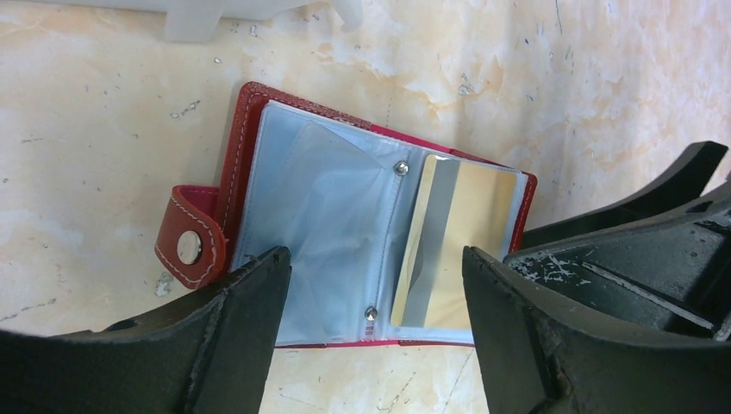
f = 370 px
Measured sideways from the fingers, the position of the tan credit card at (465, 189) is 4.7 centimeters right.
Along the tool axis, the tan credit card sits beyond the tool tip by 4.4 centimeters.
